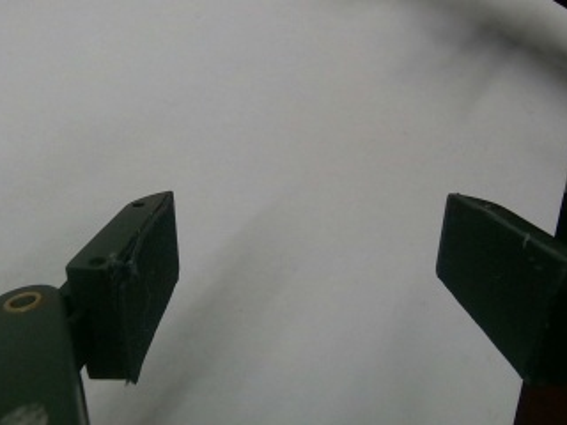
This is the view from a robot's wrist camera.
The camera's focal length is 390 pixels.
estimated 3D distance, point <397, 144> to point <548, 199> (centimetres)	10.6
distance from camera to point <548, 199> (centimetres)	24.7
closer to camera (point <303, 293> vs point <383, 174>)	point <303, 293>
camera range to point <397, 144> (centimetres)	22.9
